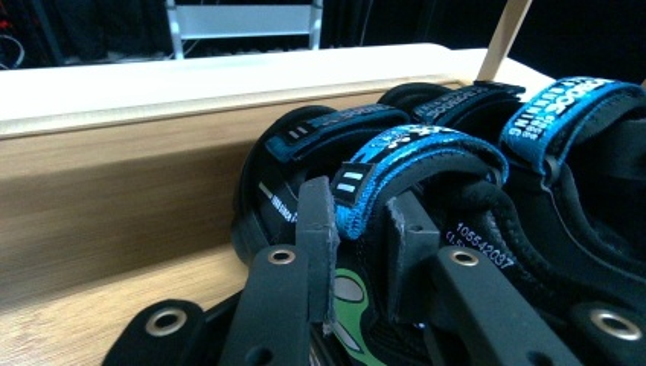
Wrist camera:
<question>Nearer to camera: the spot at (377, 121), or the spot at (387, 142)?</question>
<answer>In the comparison between the spot at (377, 121) and the spot at (387, 142), the closer to the camera is the spot at (387, 142).</answer>
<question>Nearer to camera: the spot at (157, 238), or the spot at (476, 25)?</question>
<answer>In the comparison between the spot at (157, 238) and the spot at (476, 25), the closer to the camera is the spot at (157, 238).</answer>
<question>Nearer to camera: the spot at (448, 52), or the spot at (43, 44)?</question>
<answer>In the comparison between the spot at (448, 52) and the spot at (43, 44), the closer to the camera is the spot at (448, 52).</answer>
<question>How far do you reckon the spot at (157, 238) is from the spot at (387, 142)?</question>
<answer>As the crow flies, the spot at (157, 238) to the spot at (387, 142) is 13.8 centimeters.</answer>
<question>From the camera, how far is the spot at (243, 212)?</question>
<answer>The spot at (243, 212) appears at a camera distance of 14.0 centimeters.</answer>
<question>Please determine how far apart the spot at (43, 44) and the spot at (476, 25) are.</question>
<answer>The spot at (43, 44) and the spot at (476, 25) sit about 165.5 centimeters from each other.</answer>
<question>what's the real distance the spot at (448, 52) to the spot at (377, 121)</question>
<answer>A string stretched from the spot at (448, 52) to the spot at (377, 121) would measure 41.3 centimeters.</answer>
